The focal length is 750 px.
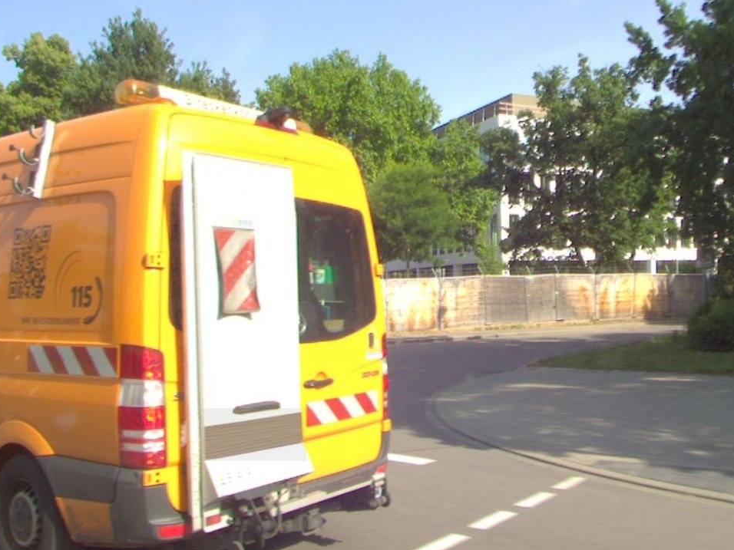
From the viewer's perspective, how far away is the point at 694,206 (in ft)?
62.0

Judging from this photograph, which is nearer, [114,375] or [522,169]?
[114,375]

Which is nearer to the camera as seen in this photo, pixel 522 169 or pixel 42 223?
pixel 42 223

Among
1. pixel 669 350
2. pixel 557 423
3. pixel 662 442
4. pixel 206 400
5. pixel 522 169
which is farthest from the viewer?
pixel 522 169

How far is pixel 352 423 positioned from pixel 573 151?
33.7 meters

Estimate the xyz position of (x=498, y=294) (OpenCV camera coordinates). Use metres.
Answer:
(5.88, 0.82, 33.05)

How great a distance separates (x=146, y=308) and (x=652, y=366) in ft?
47.3

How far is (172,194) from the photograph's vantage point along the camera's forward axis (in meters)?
3.81

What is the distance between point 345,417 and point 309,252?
40.2 inches

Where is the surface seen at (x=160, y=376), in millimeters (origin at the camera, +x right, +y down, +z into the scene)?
(-957, 462, 3647)

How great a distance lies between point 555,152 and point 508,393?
26582mm

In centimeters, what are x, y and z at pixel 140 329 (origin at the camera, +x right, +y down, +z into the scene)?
(-107, 26, 375)

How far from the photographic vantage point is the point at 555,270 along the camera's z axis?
3715 cm

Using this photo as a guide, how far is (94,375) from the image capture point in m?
3.90

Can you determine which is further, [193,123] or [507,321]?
[507,321]

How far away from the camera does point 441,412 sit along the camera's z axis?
34.8 feet

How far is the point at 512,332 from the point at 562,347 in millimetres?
7465

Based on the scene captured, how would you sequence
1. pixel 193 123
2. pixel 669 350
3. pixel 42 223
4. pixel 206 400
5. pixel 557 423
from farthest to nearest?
1. pixel 669 350
2. pixel 557 423
3. pixel 42 223
4. pixel 193 123
5. pixel 206 400

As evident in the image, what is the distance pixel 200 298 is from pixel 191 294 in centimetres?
6

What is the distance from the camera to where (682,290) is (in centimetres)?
3721

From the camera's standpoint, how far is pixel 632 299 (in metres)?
36.3

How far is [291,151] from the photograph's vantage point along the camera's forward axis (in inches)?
170

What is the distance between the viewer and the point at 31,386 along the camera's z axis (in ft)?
14.2
